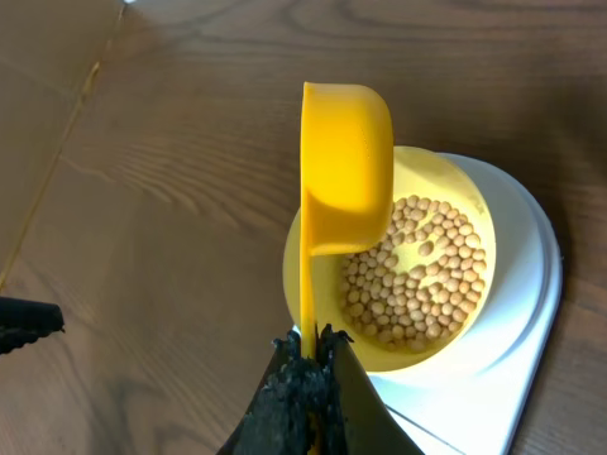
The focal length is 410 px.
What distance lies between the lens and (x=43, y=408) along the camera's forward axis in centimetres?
53.5

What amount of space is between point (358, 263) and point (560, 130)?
0.150m

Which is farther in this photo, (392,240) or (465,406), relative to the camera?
(392,240)

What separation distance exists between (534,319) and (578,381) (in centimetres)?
4.2

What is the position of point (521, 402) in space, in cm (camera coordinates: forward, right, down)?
(20.8, 11.1, 8.9)

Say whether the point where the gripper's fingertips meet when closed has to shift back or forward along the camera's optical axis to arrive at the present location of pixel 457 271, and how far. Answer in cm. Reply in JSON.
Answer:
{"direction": "forward", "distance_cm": 12.6}

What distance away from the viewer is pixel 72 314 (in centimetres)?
56.6

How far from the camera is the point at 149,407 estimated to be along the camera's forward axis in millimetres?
408

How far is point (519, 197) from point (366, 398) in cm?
19.1

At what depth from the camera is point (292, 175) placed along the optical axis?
38.4 centimetres

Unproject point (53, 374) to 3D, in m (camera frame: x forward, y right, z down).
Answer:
(0.546, -0.336, 0.198)

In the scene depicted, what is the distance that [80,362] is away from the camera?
51.5 centimetres

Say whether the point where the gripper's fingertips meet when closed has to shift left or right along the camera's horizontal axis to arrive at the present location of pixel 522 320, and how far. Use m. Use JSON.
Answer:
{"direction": "right", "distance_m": 0.110}

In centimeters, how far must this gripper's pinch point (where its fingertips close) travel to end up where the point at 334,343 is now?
1.4

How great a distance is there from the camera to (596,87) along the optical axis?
0.812 feet

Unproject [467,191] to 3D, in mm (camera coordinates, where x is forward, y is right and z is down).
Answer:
(194, 78, -17)

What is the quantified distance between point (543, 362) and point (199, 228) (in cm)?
34.0

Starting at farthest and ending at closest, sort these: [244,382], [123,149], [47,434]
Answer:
1. [123,149]
2. [47,434]
3. [244,382]

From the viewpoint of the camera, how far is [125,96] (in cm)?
67.8

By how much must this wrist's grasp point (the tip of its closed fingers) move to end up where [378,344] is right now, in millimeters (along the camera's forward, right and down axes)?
(140, 44, 32)

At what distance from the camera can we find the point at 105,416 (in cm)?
44.8

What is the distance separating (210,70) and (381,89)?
277 mm

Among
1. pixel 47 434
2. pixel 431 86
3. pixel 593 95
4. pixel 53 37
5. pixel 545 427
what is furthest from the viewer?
pixel 53 37

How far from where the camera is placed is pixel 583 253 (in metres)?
0.227

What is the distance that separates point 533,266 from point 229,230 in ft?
0.927

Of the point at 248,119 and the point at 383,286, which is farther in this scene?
the point at 248,119

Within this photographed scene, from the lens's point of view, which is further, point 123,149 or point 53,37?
point 53,37
